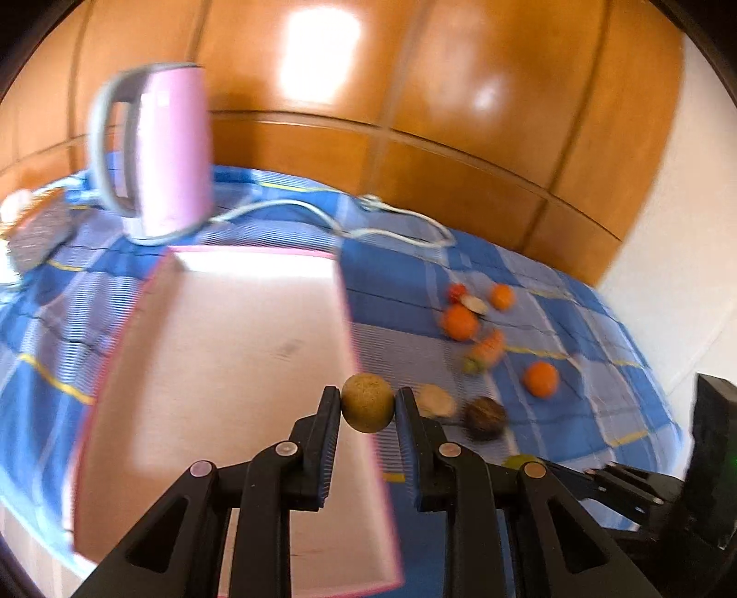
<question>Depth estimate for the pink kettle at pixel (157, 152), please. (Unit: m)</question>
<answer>I'd say 0.213 m.</answer>
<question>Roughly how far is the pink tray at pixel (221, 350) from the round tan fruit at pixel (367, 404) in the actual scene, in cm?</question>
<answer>~15.1 cm</answer>
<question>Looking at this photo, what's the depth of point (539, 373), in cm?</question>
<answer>I'd say 25.4 cm.</answer>
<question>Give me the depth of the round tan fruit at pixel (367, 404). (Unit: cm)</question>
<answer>Looks like 11.2 cm.</answer>
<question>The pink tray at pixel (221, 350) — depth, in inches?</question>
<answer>Approximately 8.1 in.</answer>
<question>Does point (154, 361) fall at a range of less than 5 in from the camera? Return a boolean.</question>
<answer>False</answer>
